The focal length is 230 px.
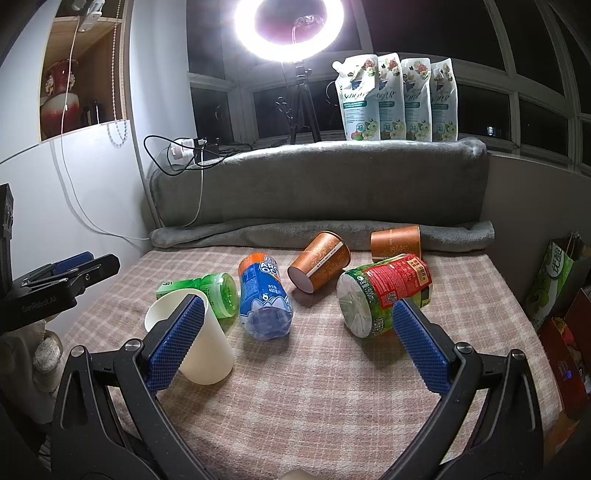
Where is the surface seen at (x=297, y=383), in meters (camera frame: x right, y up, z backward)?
(0.001, -0.160, -0.206)

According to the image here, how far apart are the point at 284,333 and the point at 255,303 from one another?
0.058 m

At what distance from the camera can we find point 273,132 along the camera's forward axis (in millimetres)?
1214

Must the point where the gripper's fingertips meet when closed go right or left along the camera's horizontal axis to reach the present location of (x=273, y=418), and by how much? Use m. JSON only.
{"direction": "left", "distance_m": 0.024}

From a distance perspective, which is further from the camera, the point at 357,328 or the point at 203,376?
the point at 357,328

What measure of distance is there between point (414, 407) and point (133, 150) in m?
0.823

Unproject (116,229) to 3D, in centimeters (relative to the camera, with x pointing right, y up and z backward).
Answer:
(-50.1, 1.1, -48.4)

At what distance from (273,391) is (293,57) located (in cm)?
62.1

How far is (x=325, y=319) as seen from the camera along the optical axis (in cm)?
29.1

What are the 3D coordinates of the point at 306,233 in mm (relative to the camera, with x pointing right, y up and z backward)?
(18, -1, -453)

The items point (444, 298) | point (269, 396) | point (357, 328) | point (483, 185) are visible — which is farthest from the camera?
point (483, 185)

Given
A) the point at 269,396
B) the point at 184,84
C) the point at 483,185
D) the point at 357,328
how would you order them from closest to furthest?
1. the point at 269,396
2. the point at 357,328
3. the point at 483,185
4. the point at 184,84

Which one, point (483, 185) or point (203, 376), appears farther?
point (483, 185)

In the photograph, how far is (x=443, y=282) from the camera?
303 millimetres

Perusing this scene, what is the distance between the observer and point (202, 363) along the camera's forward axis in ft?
0.622

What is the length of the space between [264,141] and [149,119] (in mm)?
747

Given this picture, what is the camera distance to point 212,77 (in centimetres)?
83.7

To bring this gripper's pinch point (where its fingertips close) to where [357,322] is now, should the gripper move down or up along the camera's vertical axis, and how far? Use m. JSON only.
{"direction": "down", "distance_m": 0.064}

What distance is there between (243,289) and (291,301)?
8.3 centimetres

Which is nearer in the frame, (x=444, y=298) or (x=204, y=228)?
(x=444, y=298)

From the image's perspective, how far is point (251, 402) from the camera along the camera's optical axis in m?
0.186

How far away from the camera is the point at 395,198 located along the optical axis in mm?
414

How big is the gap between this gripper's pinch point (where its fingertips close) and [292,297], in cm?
21.9

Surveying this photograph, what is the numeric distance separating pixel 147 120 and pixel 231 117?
25.28 inches

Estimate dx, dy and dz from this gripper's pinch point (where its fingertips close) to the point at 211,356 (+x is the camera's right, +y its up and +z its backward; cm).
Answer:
(-8.8, -8.8, -6.5)

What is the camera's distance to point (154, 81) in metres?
0.520

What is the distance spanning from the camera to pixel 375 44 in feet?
2.626
